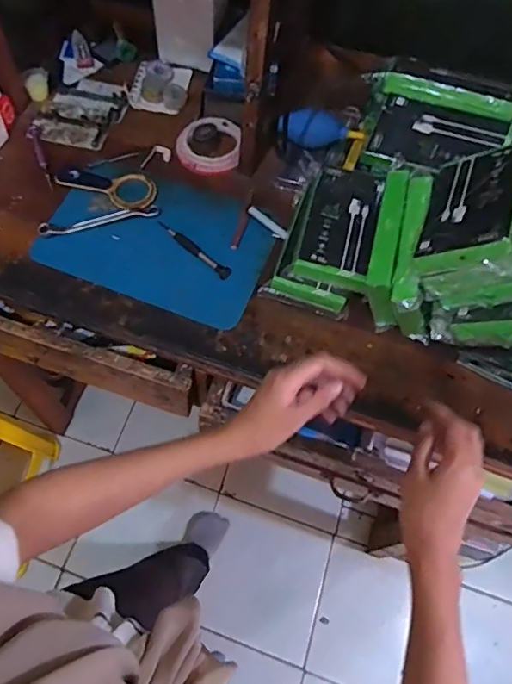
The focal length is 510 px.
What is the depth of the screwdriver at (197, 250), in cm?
67.1
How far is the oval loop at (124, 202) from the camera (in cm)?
71.5
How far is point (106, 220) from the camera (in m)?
0.685
